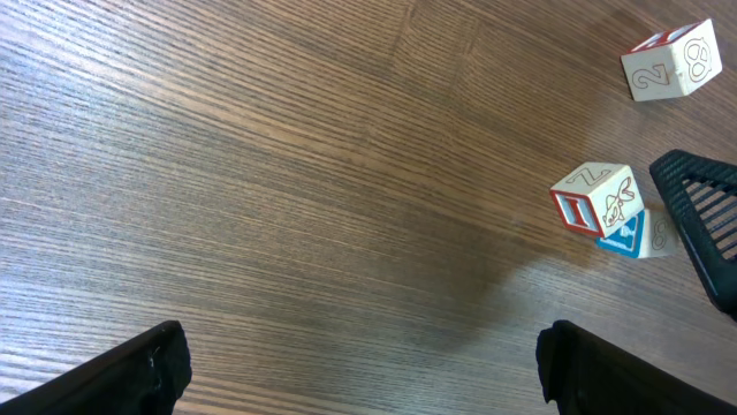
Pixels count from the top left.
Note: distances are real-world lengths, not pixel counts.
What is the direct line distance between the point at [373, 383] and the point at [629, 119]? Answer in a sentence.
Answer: I'd say 0.224 m.
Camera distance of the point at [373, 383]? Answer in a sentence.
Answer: I'd say 0.214 m.
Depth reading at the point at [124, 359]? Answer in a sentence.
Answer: The camera is 0.072 m from the point at [124, 359].
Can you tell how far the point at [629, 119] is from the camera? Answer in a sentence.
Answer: It's 0.231 m away.
